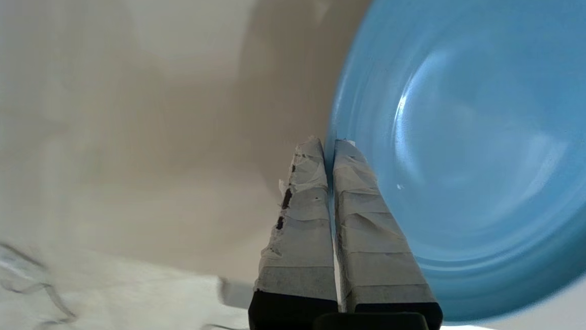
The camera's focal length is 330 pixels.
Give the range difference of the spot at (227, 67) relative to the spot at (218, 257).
-43 millimeters
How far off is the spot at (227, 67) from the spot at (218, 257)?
107 millimeters
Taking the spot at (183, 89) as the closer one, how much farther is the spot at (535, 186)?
41 millimeters
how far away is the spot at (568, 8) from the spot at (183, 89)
184 millimeters
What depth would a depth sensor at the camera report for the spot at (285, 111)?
158 millimeters
